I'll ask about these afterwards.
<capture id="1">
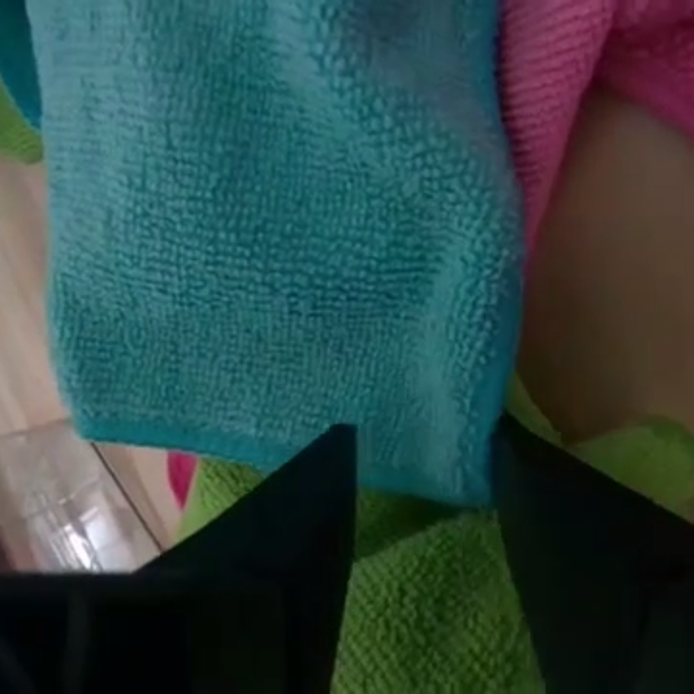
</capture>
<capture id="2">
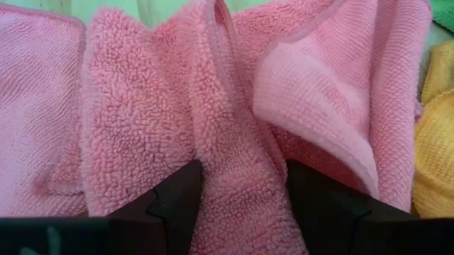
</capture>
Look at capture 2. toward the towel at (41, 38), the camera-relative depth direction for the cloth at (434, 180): farther
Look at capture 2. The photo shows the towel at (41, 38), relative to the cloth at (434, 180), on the left.
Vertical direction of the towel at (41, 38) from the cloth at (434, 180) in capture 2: up
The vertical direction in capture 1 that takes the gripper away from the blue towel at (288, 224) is down.
